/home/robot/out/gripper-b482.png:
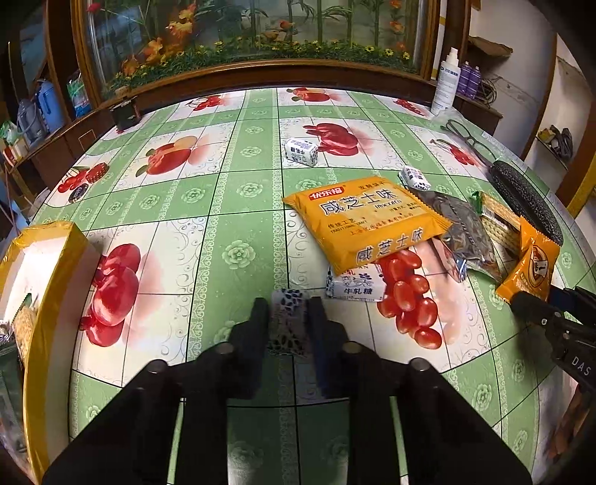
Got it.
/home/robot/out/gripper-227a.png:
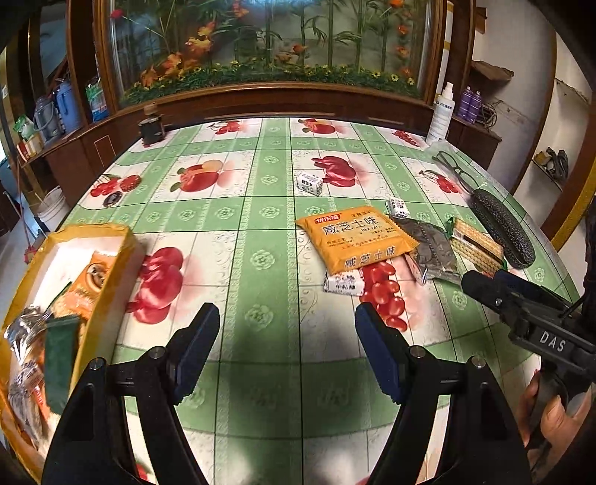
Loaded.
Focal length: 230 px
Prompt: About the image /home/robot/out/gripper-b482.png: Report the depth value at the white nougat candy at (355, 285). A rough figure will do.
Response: Around 119 mm.

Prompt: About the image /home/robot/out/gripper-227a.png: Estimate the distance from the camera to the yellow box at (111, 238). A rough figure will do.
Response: I'd estimate 194 mm.

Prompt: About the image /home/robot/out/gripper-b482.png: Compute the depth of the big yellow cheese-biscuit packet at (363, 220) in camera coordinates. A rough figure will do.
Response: I'd estimate 135 mm.

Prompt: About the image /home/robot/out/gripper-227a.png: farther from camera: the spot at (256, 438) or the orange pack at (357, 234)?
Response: The orange pack at (357, 234) is the farther one.

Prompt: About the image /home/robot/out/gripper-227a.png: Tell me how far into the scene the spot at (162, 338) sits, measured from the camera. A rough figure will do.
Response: 160 mm or so.

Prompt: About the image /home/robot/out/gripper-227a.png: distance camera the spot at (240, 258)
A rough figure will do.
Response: Somewhere near 217 mm.

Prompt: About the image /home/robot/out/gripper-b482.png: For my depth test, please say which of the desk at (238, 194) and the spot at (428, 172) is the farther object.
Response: The spot at (428, 172) is farther.

